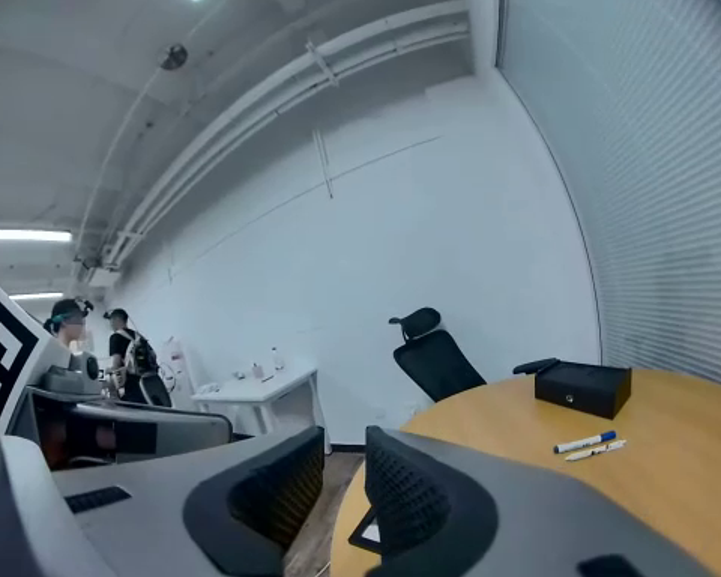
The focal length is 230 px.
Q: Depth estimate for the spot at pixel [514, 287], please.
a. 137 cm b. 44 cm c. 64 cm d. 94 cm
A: a. 137 cm
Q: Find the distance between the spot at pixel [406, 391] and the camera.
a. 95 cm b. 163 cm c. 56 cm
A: b. 163 cm
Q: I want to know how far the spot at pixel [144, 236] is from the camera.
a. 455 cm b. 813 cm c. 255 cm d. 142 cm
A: c. 255 cm
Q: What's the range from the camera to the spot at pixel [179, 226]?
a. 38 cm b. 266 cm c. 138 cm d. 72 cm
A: b. 266 cm
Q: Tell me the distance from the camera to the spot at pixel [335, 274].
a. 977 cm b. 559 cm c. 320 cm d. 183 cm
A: d. 183 cm
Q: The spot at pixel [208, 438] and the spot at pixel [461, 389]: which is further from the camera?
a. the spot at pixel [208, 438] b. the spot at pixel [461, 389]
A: b. the spot at pixel [461, 389]
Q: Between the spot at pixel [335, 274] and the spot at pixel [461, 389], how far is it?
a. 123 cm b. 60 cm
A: a. 123 cm
